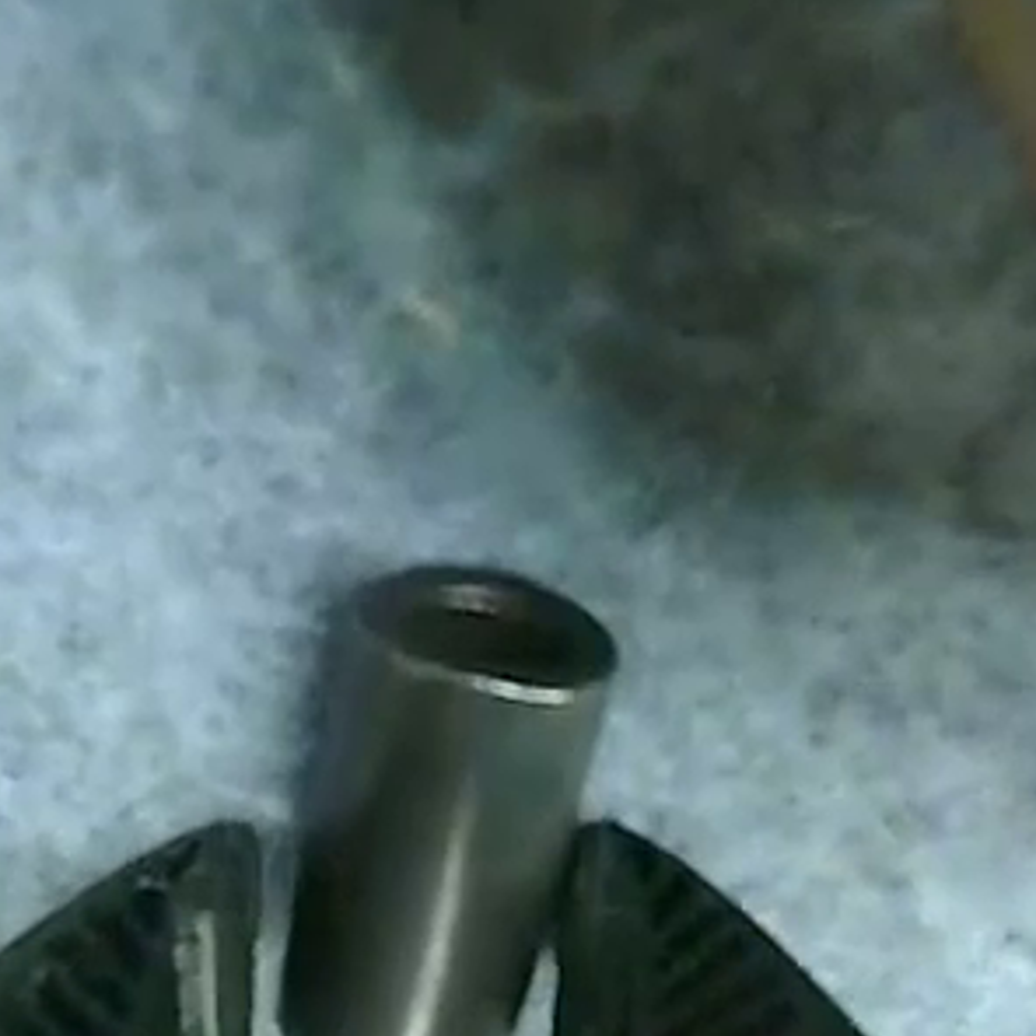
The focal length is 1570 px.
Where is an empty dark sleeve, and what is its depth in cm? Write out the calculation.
Location: (439, 838)
Endpoints: (298, 801), (560, 865)
Size in pixels = √((560 - 298)² + (865 - 801)²) = 270 px
True size ≈ 1.9 cm
Distance = focal length × true size / size in pixels = 1570 × 1.9 / 270 = 11.0 cm
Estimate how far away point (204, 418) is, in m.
0.11
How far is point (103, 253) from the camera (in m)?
0.10
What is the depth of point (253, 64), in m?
0.10
